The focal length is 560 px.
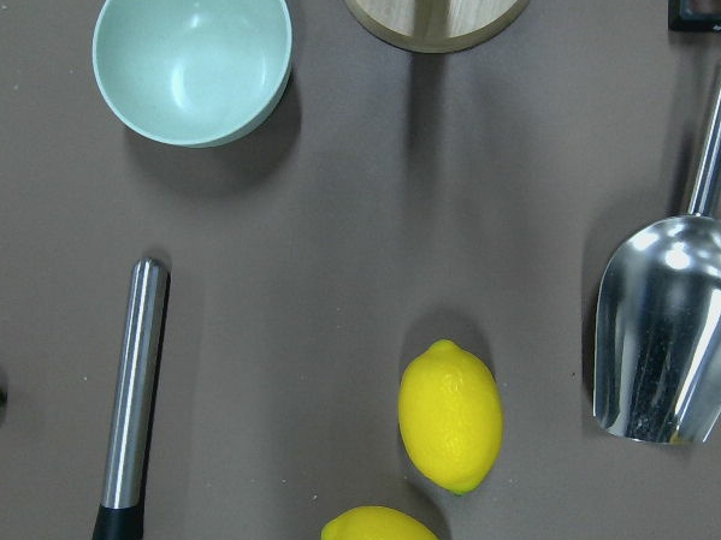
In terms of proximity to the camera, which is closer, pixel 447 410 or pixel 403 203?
pixel 447 410

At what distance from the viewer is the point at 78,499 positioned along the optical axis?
404mm

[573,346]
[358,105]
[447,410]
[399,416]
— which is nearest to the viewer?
[447,410]

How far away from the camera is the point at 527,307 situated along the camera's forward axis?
1.251 ft

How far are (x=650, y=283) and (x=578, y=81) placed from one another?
15.0 centimetres

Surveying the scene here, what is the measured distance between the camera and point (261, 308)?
0.40m

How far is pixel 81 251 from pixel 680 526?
46.0cm

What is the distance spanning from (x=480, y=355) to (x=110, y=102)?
0.30 metres

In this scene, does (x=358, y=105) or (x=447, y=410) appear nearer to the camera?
(x=447, y=410)

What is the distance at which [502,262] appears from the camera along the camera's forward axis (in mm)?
385

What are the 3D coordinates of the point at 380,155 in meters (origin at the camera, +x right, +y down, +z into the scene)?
(0.015, -0.082, 0.400)

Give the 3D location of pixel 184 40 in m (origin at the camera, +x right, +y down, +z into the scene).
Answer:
(-0.129, -0.168, 0.408)

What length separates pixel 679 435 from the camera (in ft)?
1.14

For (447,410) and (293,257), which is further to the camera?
(293,257)

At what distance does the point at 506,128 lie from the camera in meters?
0.39

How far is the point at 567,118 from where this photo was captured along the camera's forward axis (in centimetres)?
38.8

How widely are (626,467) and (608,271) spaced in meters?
0.14

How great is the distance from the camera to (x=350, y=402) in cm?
38.9

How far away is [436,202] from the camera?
0.39 m

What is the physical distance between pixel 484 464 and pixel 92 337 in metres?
0.29

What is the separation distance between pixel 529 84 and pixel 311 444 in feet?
0.97

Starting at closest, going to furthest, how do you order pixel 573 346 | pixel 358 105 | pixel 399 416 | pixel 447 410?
pixel 447 410
pixel 399 416
pixel 573 346
pixel 358 105

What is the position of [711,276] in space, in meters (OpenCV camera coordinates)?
(0.211, 0.004, 0.334)
